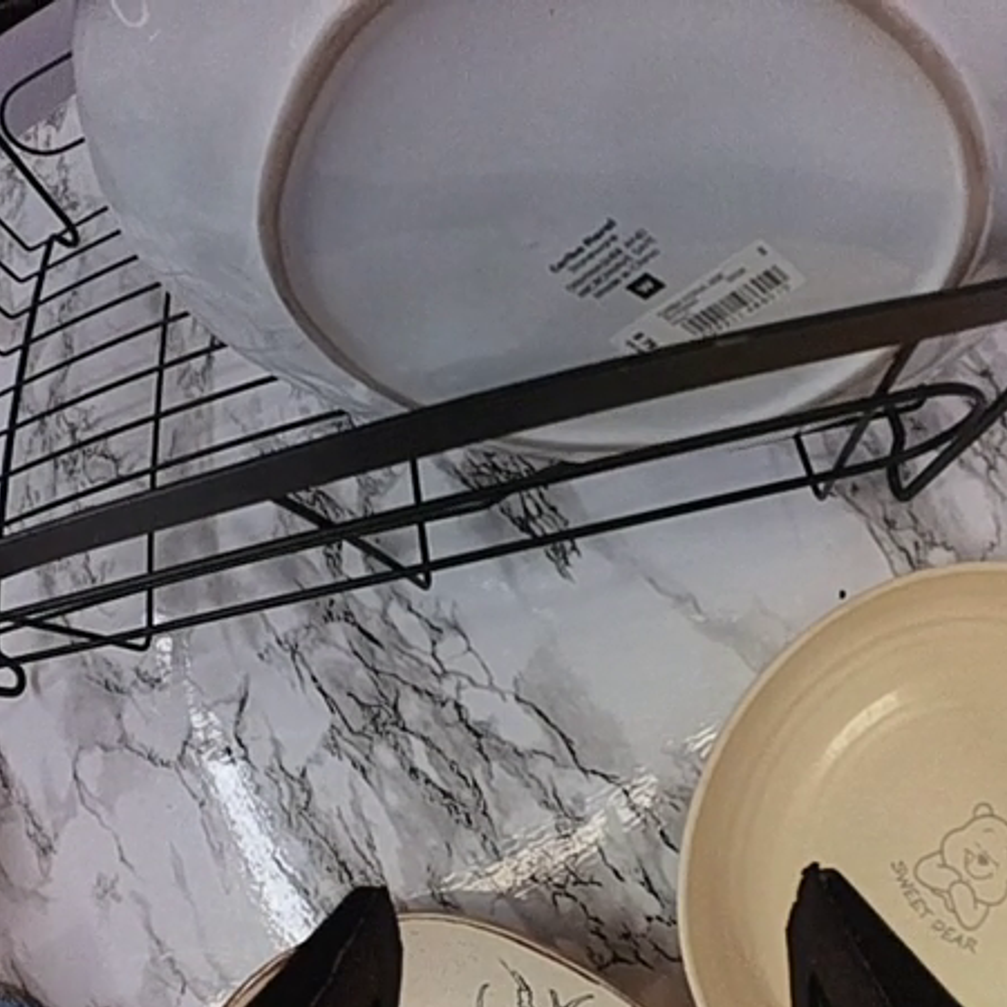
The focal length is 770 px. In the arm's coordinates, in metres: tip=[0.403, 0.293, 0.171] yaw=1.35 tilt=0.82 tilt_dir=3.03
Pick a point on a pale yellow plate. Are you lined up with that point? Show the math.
Pale yellow plate: pixel (981, 744)
Spot straight below the gripper: (641, 849)
Offset right in the image ~ 0.118 m
Offset up in the image ~ 0.026 m
Image right, in the arm's axes = (cos(yaw), sin(yaw)) = (cos(1.35), sin(1.35)) = (0.219, 0.976)
Image up, in the arm's axes = (-sin(yaw), cos(yaw)) = (-0.976, 0.219)
Move = offset right * image right + offset up * image up = 0.118 * (0.219, 0.976) + 0.026 * (-0.976, 0.219) = (0.000, 0.121) m
New position = tip + move = (0.403, 0.293) + (0.000, 0.121) = (0.403, 0.414) m
Distance to move = sqrt(0.000**2 + 0.121**2) = 0.121 m
Lined up (within 0.02 m)? 0.121 >= 0.02, so no
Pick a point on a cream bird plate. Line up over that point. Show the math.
Cream bird plate: pixel (493, 1005)
Spot straight below the gripper: (641, 849)
Offset right in the image ~ -0.048 m
Offset up in the image ~ -0.054 m
Image right, in the arm's axes = (cos(yaw), sin(yaw)) = (cos(1.35), sin(1.35)) = (0.219, 0.976)
Image up, in the arm's axes = (-sin(yaw), cos(yaw)) = (-0.976, 0.219)
Move = offset right * image right + offset up * image up = -0.048 * (0.219, 0.976) + (-0.054) * (-0.976, 0.219) = (0.042, -0.059) m
New position = tip + move = (0.403, 0.293) + (0.042, -0.059) = (0.445, 0.234) m
Distance to move = sqrt(0.042**2 + (-0.059)**2) = 0.072 m
Lined up to begin with (within 0.02 m)? 0.072 >= 0.02, so no
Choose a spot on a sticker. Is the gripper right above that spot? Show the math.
Sticker: pixel (612, 258)
Spot straight below the gripper: (641, 849)
Offset right in the image ~ 0.005 m (as if seen from straight overhead; perspective puts the point's pixel left of the landing spot)
Offset up in the image ~ 0.105 m
Image right, in the arm's axes = (cos(yaw), sin(yaw)) = (cos(1.35), sin(1.35)) = (0.219, 0.976)
Image up, in the arm's axes = (-sin(yaw), cos(yaw)) = (-0.976, 0.219)
Move = offset right * image right + offset up * image up = 0.005 * (0.219, 0.976) + 0.105 * (-0.976, 0.219) = (-0.101, 0.028) m
New position = tip + move = (0.403, 0.293) + (-0.101, 0.028) = (0.302, 0.321) m
Distance to move = sqrt((-0.101)**2 + 0.028**2) = 0.105 m
Lined up (within 0.02 m)? 0.105 >= 0.02, so no
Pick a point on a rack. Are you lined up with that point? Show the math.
Rack: pixel (99, 482)
Spot straight below the gripper: (641, 849)
Offset right in the image ~ -0.250 m
Offset up in the image ~ 0.150 m
Image right, in the arm's axes = (cos(yaw), sin(yaw)) = (cos(1.35), sin(1.35)) = (0.219, 0.976)
Image up, in the arm's axes = (-sin(yaw), cos(yaw)) = (-0.976, 0.219)
Move = offset right * image right + offset up * image up = -0.250 * (0.219, 0.976) + 0.150 * (-0.976, 0.219) = (-0.201, -0.211) m
New position = tip + move = (0.403, 0.293) + (-0.201, -0.211) = (0.202, 0.082) m
Distance to move = sqrt((-0.201)**2 + (-0.211)**2) = 0.291 m
Lined up (within 0.02 m)? 0.291 >= 0.02, so no
